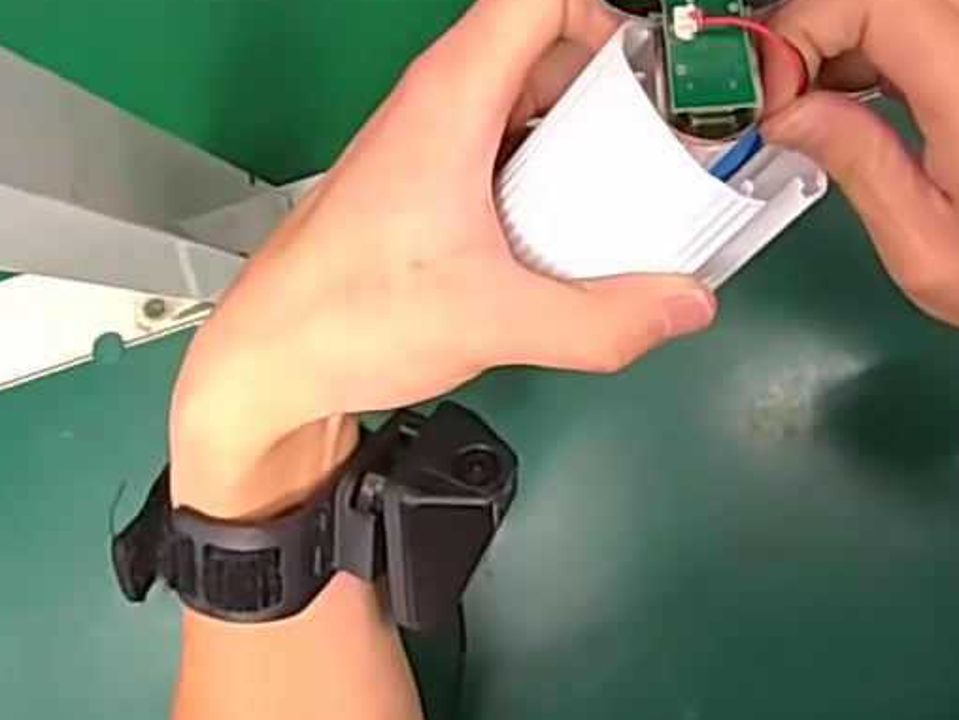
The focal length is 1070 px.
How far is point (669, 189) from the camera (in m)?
0.221
